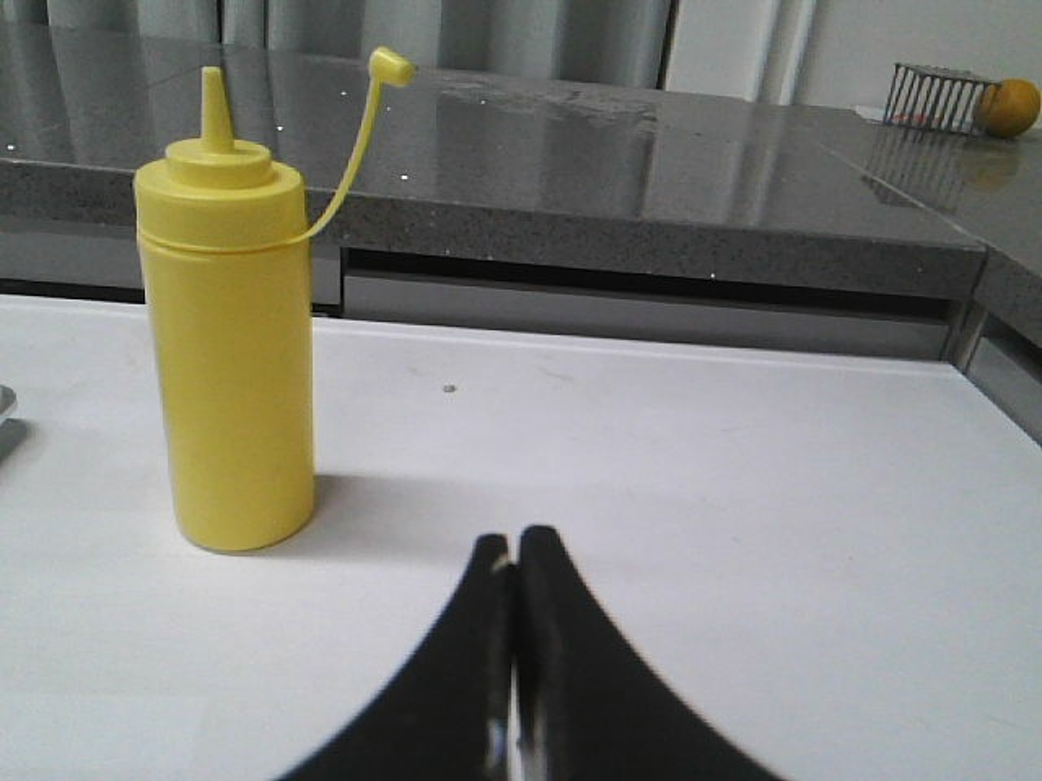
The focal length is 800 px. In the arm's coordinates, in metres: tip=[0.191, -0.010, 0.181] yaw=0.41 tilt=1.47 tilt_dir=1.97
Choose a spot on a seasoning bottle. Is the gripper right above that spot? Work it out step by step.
Seasoning bottle: at (230, 349)
Spot straight below the gripper: (536, 591)
Gap right in the image ≈ -0.109 m
Gap up in the image ≈ 0.193 m
Image right, in the arm's axes = (cos(yaw), sin(yaw)) = (cos(0.41), sin(0.41)) = (0.917, 0.399)
Image up, in the arm's axes = (-sin(yaw), cos(yaw)) = (-0.399, 0.917)
Move = gap right * image right + gap up * image up = -0.109 * (0.917, 0.399) + 0.193 * (-0.399, 0.917) = (-0.177, 0.133) m
New position = tip + move = (0.191, -0.010) + (-0.177, 0.133) = (0.014, 0.123) m
Distance to move = sqrt((-0.177)^2 + 0.133^2) = 0.221 m
Lined up (within 0.02 m)? 0.221 >= 0.02, so no
